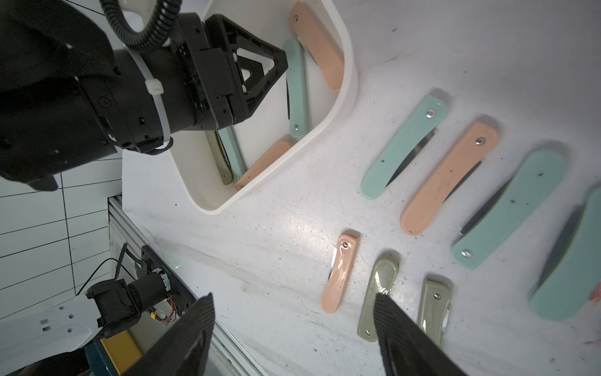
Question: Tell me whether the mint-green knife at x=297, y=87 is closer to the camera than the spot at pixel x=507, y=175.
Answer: No.

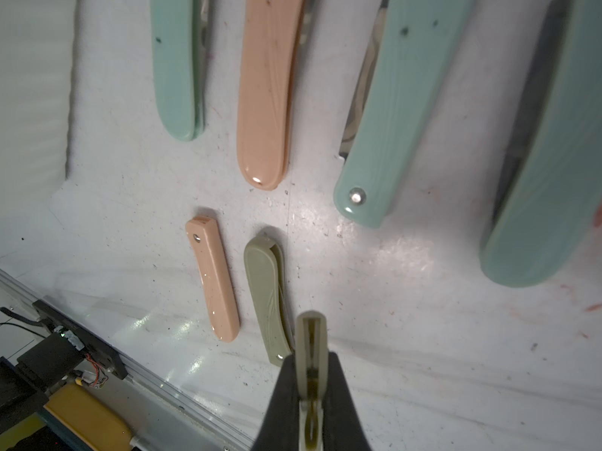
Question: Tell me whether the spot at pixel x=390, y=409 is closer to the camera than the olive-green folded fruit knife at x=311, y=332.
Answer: No.

